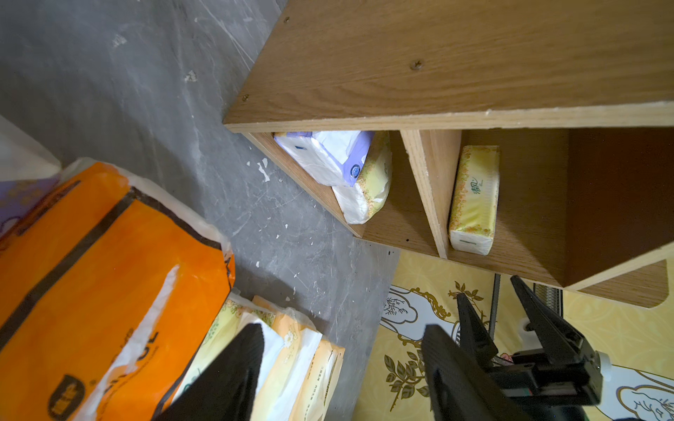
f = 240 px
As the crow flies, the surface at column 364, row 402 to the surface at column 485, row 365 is 54.5 cm.
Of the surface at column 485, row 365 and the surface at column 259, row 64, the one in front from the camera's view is the surface at column 259, row 64.
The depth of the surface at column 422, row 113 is 11.7 cm.
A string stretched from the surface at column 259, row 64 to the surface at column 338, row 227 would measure 26.5 cm.
